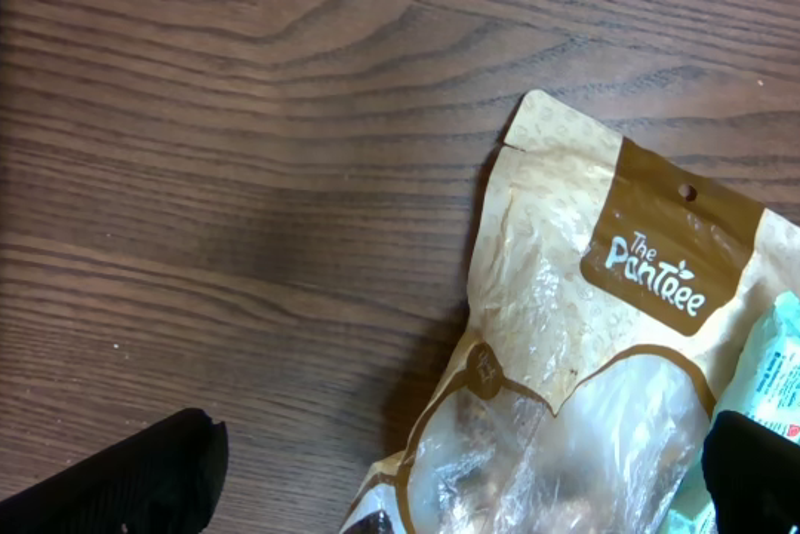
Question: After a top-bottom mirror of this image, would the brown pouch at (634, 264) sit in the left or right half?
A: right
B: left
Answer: A

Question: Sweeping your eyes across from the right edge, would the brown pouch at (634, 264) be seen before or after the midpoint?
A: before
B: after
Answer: A

